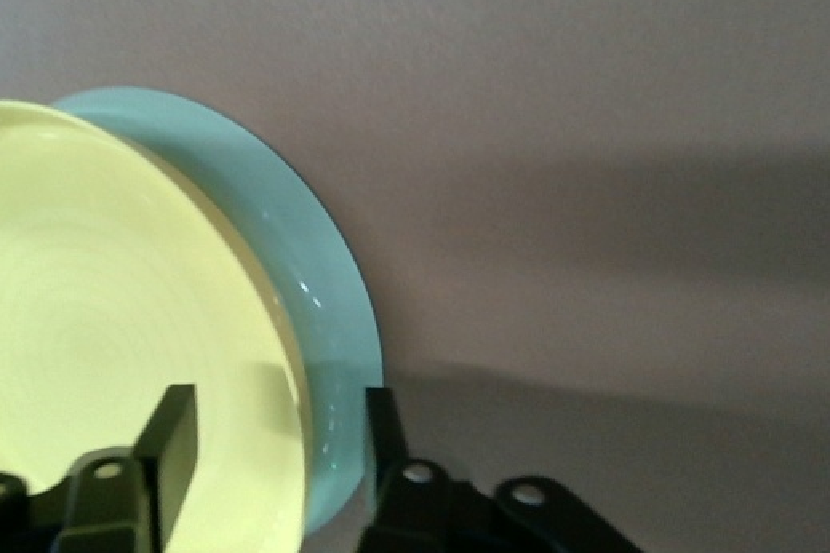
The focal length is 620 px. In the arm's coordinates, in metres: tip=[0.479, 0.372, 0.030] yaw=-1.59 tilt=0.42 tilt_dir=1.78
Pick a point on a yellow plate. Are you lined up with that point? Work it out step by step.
Yellow plate: at (43, 275)
Spot straight below the gripper: (292, 413)
Offset right in the image: about -0.090 m
Offset up in the image: about 0.028 m
Image right, in the arm's axes = (cos(yaw), sin(yaw)) = (cos(-1.59), sin(-1.59)) = (-0.019, -1.000)
Image up, in the arm's axes = (-sin(yaw), cos(yaw)) = (1.000, -0.019)
Move = offset right * image right + offset up * image up = -0.090 * (-0.019, -1.000) + 0.028 * (1.000, -0.019) = (0.030, 0.089) m
Target = tip + move = (0.479, 0.372) + (0.030, 0.089) = (0.509, 0.461) m
Distance to move = sqrt(0.030^2 + 0.089^2) = 0.094 m
Lined up (within 0.02 m)? 0.094 >= 0.02, so no
